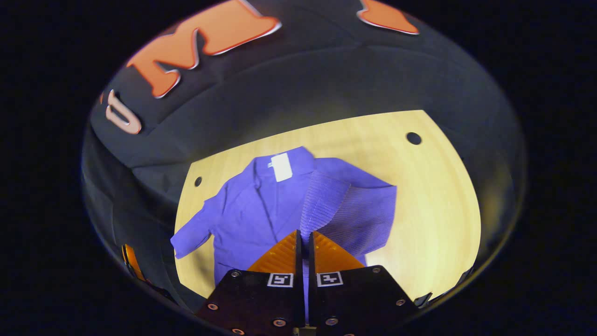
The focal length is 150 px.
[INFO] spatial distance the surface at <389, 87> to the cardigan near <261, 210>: 51.6 cm
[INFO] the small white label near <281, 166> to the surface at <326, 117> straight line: 21.8 cm
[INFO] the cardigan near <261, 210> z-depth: 37.9 cm
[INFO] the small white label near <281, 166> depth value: 43.3 cm
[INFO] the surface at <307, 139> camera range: 46.1 cm
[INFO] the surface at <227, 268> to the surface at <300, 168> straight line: 38.9 cm
